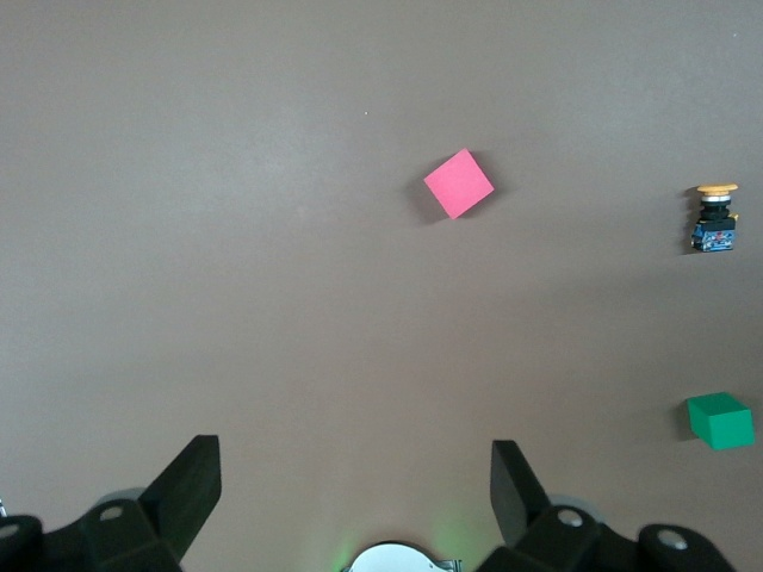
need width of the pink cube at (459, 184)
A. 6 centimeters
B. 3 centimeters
A
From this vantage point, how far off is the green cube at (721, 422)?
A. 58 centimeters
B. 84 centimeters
A
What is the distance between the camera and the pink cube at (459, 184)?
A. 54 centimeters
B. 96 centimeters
A
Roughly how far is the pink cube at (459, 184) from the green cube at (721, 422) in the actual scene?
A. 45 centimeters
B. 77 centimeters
A
